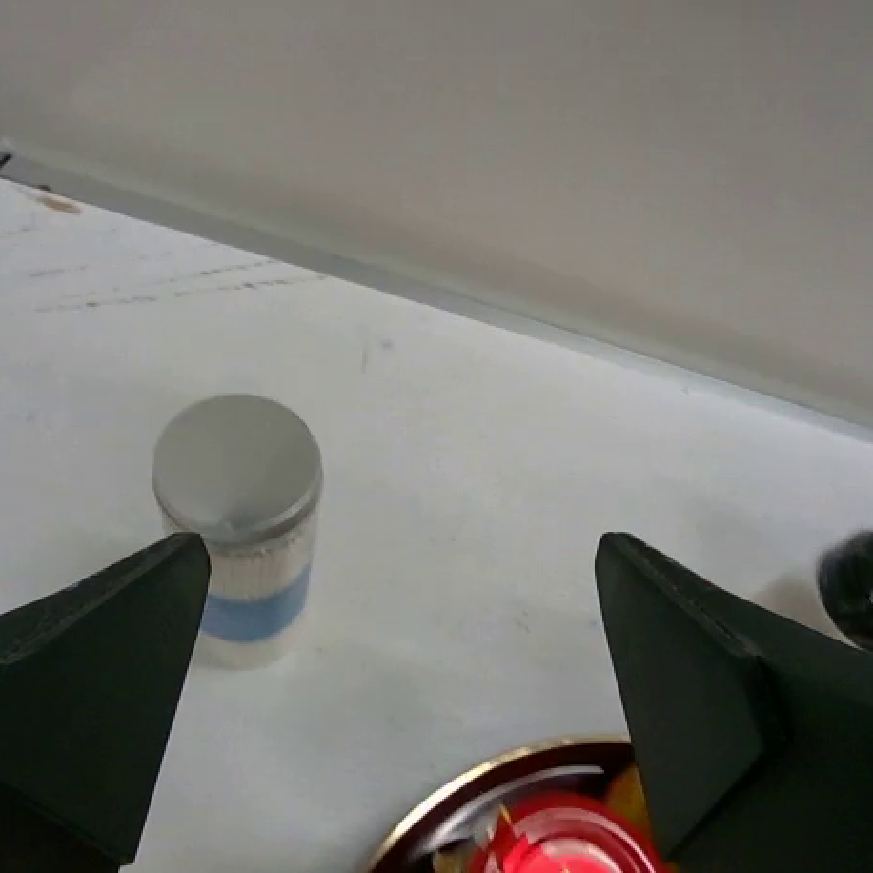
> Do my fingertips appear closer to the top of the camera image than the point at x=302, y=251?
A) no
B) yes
A
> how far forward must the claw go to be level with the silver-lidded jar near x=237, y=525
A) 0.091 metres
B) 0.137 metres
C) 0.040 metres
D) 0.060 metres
D
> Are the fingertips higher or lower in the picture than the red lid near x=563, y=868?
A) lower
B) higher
B
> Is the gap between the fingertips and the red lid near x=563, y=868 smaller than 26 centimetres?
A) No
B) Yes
B
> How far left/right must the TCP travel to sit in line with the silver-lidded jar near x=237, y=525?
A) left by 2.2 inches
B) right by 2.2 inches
A
